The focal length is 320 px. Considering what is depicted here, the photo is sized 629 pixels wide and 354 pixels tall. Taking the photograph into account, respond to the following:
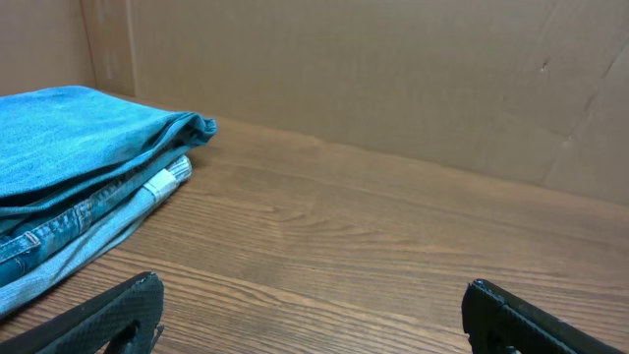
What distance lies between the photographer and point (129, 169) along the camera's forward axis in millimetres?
305

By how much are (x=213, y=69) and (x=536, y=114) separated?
23.29 inches

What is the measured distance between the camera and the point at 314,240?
0.368m

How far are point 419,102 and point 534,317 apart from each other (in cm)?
55.1

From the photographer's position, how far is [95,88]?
662 millimetres

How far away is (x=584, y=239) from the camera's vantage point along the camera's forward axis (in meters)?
0.473

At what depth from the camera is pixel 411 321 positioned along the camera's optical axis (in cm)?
29.5

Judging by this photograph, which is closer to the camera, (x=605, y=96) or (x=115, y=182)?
(x=115, y=182)

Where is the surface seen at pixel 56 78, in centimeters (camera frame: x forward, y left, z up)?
(58.8, 48.4, 18.6)

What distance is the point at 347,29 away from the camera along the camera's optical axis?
1.750 feet

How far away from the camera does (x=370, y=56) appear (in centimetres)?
54.9

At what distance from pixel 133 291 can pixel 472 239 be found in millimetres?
430

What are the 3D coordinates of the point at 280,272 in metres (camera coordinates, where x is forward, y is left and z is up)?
(0.318, 0.036, -0.094)

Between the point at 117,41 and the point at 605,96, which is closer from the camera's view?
the point at 605,96

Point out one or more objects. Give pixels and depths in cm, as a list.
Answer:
- plain brown wall (394, 80): 56.2 cm
- light-blue garment (80, 156): 27.6 cm

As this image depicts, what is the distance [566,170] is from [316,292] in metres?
0.572

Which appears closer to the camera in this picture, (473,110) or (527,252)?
(527,252)

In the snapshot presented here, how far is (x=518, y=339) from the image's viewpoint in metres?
0.071
